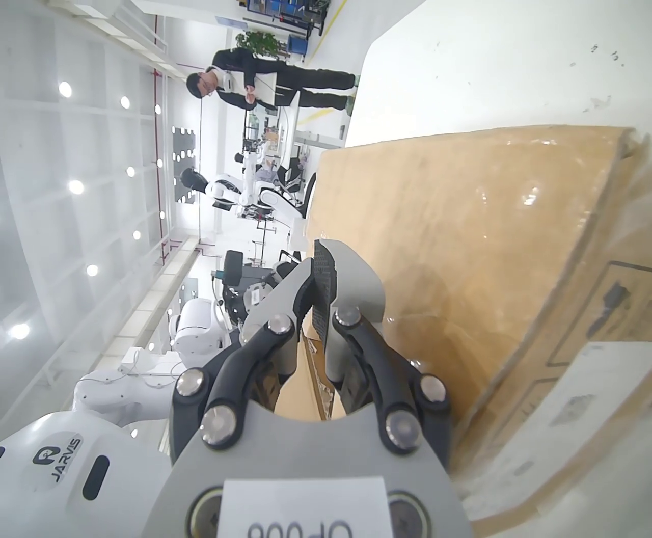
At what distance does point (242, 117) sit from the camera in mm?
5914

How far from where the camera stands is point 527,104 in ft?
0.679

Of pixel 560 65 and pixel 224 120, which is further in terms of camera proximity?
pixel 224 120

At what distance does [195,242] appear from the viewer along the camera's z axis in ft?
21.623

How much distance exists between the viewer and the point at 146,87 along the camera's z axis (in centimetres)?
537.1

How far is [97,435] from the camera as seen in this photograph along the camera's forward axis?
14.27 inches

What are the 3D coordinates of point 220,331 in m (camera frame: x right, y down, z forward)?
(-0.203, 0.153, 0.493)

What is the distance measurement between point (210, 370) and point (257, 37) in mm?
6330

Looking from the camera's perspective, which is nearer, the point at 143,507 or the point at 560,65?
the point at 560,65

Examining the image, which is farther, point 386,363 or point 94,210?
point 94,210

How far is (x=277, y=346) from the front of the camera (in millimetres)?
76

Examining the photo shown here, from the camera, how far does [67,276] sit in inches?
154.14

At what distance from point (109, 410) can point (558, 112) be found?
2.689ft

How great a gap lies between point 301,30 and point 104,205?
16.406ft

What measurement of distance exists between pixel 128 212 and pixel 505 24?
672.5cm

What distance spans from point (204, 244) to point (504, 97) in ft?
22.966

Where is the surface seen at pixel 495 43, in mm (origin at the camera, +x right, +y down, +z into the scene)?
(187, -226, 239)

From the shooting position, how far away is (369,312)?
92 mm

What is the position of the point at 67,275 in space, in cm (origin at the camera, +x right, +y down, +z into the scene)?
(-430.3, 33.9, 390.9)

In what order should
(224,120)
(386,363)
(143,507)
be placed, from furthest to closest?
(224,120)
(143,507)
(386,363)

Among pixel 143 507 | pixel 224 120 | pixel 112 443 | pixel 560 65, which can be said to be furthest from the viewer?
pixel 224 120

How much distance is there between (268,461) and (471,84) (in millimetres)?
379

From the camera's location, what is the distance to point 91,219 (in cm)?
433.6
